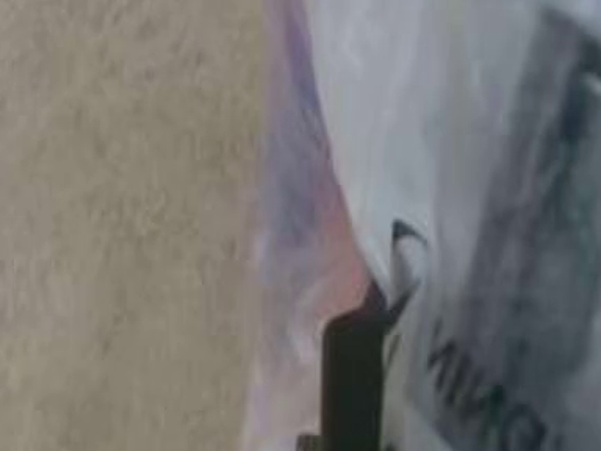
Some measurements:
(1) Work out how far pixel (218, 158) is from pixel (44, 226). Measure in millimeters.
Solution: It's about 106 mm.
(2) Compute the depth of pixel (30, 432) in camera coordinates. Measure in millimeters.
Solution: The depth is 463 mm.
(3) What depth would a depth sensor at the camera report for pixel (44, 226)? Measure in millimeters.
Solution: I'd say 461 mm.
(4) How far is it from pixel (24, 30) over to pixel (91, 351)? Measure in millimeters.
Solution: Straight line: 145 mm.
